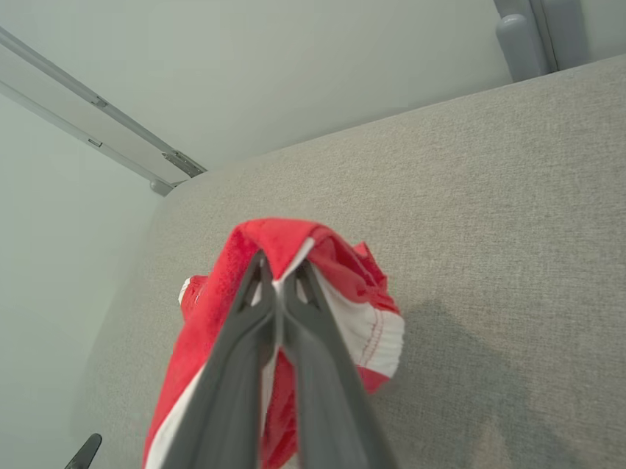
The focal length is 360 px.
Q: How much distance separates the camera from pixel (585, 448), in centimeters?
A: approximately 17.1 cm
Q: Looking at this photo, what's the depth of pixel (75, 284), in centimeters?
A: approximately 91.2 cm
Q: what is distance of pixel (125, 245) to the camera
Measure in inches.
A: approximately 40.2 in
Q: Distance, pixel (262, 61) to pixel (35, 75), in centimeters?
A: approximately 64.8 cm
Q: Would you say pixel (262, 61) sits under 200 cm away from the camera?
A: yes
